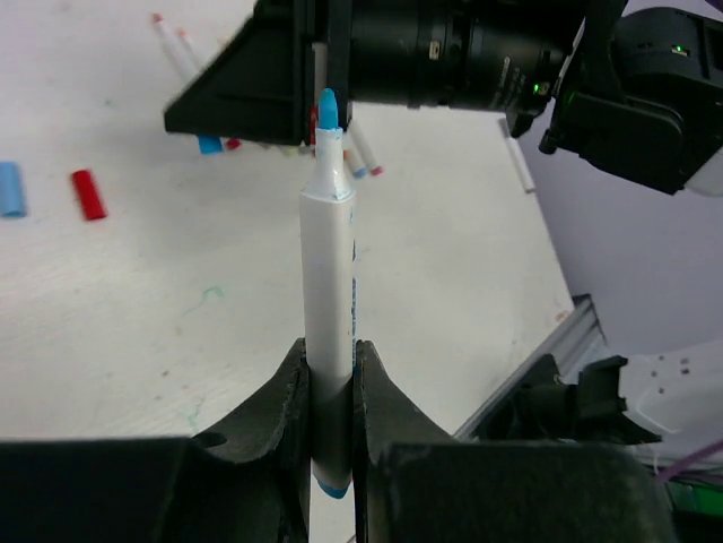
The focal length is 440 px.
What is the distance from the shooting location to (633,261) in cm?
68.9

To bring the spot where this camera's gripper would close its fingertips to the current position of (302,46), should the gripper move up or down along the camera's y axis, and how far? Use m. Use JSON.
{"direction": "up", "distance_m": 0.133}

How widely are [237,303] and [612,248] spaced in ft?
2.024

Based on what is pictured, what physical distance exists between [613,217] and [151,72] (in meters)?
0.658

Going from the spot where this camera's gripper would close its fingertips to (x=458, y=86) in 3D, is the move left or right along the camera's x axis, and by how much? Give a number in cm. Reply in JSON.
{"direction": "right", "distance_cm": 5.4}

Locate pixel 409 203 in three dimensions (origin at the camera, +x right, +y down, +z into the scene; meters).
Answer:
(0.046, -0.080, 0.493)

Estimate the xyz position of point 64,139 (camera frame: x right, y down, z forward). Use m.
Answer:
(-0.194, -0.086, 0.278)

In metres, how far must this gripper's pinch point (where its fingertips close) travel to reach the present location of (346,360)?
0.041

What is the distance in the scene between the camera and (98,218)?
0.281m

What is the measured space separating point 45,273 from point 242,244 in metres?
0.130

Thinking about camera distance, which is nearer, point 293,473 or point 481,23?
point 293,473

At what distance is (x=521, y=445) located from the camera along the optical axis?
3.3 cm

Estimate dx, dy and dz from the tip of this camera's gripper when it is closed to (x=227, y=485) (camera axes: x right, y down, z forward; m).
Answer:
(-0.006, -0.004, -0.105)

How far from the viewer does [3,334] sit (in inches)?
9.42

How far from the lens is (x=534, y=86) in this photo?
0.718 ft

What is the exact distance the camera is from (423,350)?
46.1cm

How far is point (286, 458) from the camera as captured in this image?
71 millimetres

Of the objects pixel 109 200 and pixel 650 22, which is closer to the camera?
pixel 650 22

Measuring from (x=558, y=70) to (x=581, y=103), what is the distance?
2.8 centimetres

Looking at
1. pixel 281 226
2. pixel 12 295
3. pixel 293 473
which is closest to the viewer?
pixel 293 473

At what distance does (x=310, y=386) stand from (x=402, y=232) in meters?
0.379

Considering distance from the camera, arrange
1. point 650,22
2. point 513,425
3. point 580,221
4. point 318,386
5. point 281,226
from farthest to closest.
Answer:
1. point 580,221
2. point 513,425
3. point 281,226
4. point 650,22
5. point 318,386

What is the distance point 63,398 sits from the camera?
0.251 metres

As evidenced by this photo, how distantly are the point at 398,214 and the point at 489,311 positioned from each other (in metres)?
0.183

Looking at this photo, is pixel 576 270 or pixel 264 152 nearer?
pixel 264 152

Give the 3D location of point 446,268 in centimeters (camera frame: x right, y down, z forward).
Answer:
(9.1, -0.7, 51.5)

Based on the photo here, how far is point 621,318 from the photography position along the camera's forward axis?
2.393 ft
